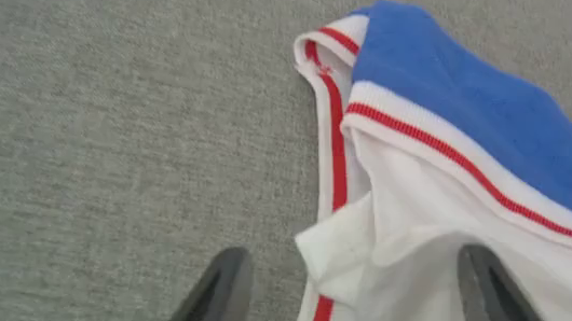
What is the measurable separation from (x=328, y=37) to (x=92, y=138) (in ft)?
0.27

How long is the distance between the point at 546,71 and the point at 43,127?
0.20 metres

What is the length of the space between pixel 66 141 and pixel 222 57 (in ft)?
0.19

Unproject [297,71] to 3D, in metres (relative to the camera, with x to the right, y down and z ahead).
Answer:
(0.005, -0.031, 0.194)

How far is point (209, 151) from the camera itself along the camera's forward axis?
0.17 metres

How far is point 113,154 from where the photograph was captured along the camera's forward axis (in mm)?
161

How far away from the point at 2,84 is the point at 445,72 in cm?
13.8

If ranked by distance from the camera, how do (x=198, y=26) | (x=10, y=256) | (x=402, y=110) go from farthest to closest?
(x=198, y=26), (x=402, y=110), (x=10, y=256)

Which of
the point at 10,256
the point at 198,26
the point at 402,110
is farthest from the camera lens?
the point at 198,26

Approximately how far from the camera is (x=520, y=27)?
25.3 centimetres

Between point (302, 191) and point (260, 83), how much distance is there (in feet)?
0.14

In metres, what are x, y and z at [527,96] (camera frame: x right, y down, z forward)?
(0.090, -0.025, 0.190)

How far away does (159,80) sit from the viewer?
0.18m

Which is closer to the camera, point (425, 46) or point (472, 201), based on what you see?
point (472, 201)

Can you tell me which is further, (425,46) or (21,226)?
(425,46)

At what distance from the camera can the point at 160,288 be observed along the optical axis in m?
0.14

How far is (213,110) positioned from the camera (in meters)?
0.18

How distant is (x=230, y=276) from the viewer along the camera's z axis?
94mm

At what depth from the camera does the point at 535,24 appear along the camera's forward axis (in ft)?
0.85

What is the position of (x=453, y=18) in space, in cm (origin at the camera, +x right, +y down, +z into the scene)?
(7.6, -6.5, 24.0)

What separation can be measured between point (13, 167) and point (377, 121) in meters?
0.10

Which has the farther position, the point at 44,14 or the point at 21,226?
the point at 44,14

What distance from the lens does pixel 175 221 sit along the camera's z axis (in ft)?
0.50
